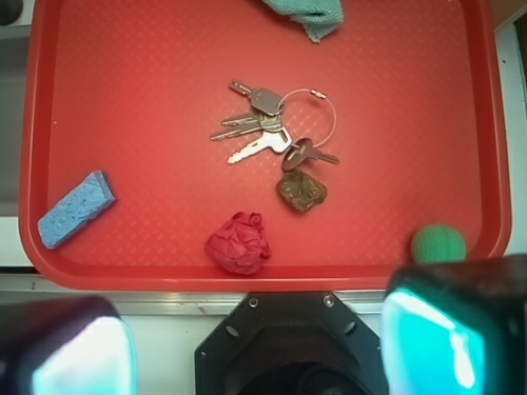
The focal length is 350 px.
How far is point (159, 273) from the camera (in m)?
0.281
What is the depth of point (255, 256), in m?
0.253
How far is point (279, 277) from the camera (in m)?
0.278
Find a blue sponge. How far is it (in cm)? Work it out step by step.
Position in the image: (76, 209)
Endpoints: (41, 240), (108, 183)
Size in pixels = sqrt((108 - 41)^2 + (240 - 183)^2) = 88 px
Physical size: about 6.9 cm
Distance = focal length * physical size / size in pixels = 350 * 6.9 / 88 = 27.4 cm
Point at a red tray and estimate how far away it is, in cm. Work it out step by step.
Position in the image: (152, 54)
Endpoints: (24, 117), (502, 117)
Size in pixels = 502 - 24 = 478 px
Physical size: about 41.4 cm
Distance = focal length * physical size / size in pixels = 350 * 41.4 / 478 = 30.3 cm
